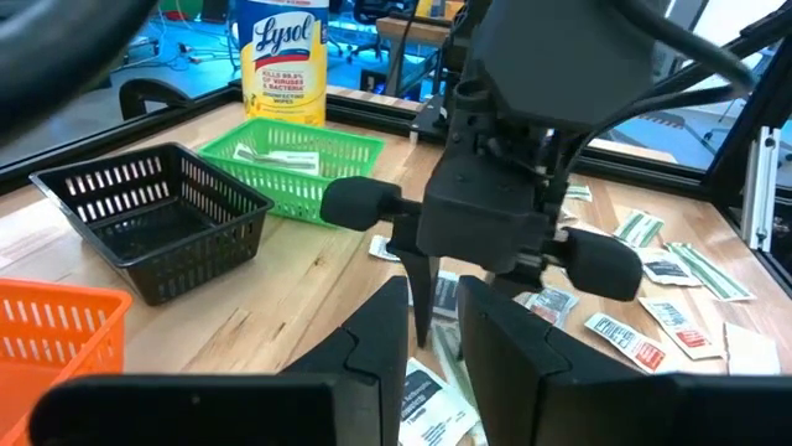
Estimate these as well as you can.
Operator: Image-frame direction for moving the long green-striped strip packet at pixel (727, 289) into line with the gripper: left or right? Return JSON.
Robot: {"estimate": "left"}
Operator: Which is farther from the gripper's fingertips, the orange bin at pixel (62, 321) or the green bin at pixel (348, 150)? Return JSON.
Robot: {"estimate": "green bin"}
Operator: Answer farther or closer: relative to the camera, which way must the orange bin at pixel (62, 321) move to reach the long green-striped strip packet? Return JSON.
Robot: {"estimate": "farther"}
Operator: To place the long green-striped strip packet at the green bin at pixel (348, 150), would a person move it down or up in the picture? Return JSON.
Robot: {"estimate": "up"}
